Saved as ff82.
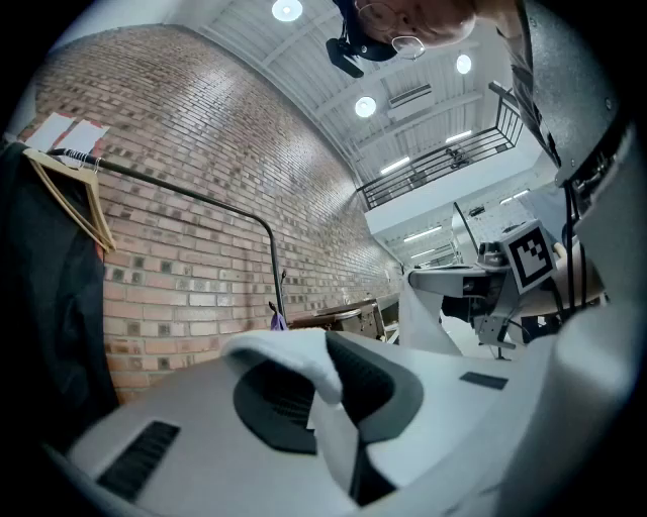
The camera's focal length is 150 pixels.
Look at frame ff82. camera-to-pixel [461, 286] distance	141 millimetres
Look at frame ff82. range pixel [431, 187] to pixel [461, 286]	3824 millimetres
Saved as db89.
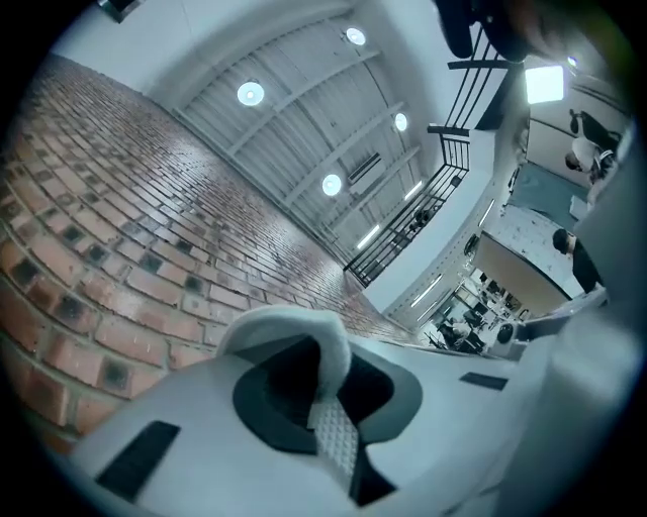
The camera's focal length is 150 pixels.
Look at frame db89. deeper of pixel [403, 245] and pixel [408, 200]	pixel [408, 200]
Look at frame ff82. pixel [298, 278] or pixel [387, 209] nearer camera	pixel [298, 278]
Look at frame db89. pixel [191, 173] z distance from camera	721 millimetres
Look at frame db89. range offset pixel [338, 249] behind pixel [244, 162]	2771 millimetres
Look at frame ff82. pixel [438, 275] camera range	166 millimetres
